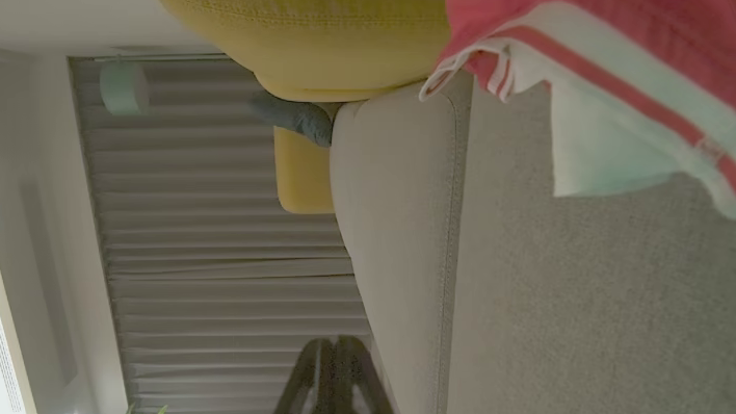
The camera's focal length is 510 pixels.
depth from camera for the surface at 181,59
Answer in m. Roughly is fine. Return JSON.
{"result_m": 3.47}
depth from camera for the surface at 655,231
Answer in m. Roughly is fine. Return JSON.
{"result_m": 0.18}
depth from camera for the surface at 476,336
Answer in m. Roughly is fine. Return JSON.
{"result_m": 0.36}
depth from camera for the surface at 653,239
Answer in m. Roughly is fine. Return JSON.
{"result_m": 0.18}
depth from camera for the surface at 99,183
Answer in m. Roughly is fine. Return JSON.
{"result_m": 3.51}
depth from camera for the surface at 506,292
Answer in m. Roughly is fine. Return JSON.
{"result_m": 0.30}
